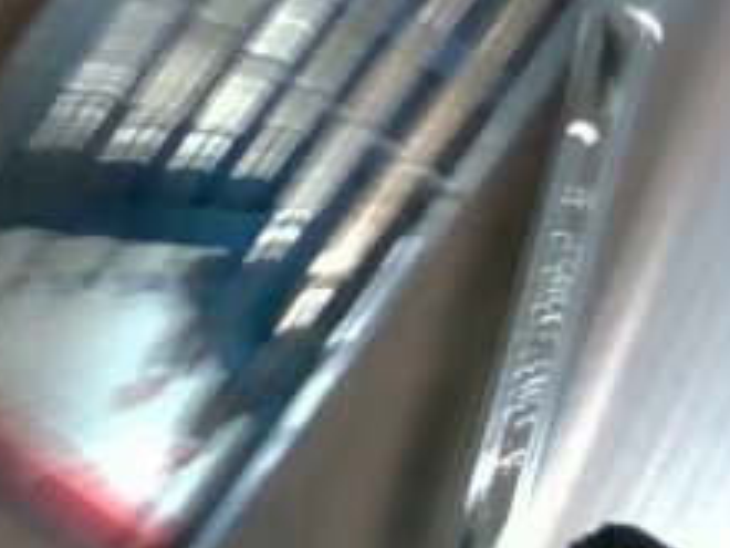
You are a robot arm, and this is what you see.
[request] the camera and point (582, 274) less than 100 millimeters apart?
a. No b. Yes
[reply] a
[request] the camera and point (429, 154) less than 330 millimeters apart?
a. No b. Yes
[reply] b
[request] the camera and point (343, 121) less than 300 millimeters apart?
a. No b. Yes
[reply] b
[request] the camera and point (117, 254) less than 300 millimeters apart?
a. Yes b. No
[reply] a
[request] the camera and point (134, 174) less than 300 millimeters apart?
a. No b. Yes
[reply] b
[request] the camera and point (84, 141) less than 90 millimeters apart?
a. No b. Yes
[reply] a
